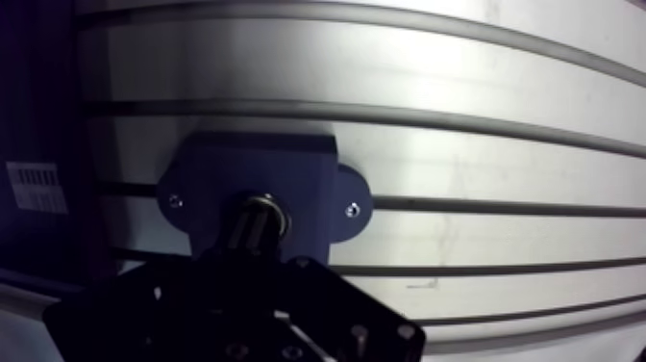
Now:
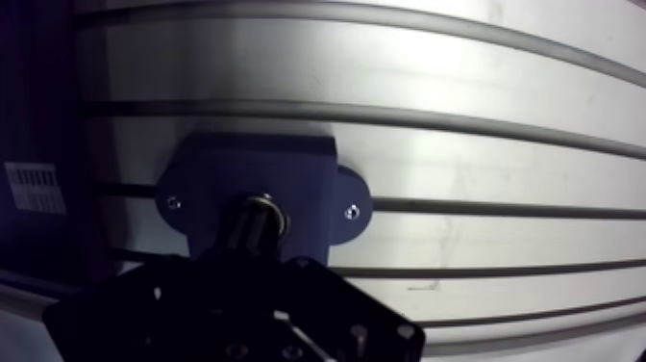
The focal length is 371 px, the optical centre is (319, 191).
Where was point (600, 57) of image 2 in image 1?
[597, 56]
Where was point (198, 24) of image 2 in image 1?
[198, 25]
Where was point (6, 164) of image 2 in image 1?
[7, 163]
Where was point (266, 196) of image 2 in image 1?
[267, 196]
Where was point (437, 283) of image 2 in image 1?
[436, 281]
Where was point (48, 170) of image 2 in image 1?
[50, 170]
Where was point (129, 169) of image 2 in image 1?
[130, 169]
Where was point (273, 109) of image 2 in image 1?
[273, 108]
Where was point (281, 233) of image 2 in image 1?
[282, 233]
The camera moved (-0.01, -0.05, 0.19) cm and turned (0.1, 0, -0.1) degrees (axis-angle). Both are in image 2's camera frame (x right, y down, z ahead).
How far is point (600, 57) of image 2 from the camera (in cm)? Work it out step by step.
Match in image 1: (597, 56)
Lens distortion: too large to triangulate
Estimated depth ≈ 16.1 cm
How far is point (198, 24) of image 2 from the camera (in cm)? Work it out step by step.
Match in image 1: (198, 25)
Lens distortion: too large to triangulate
Estimated depth ≈ 15.6 cm
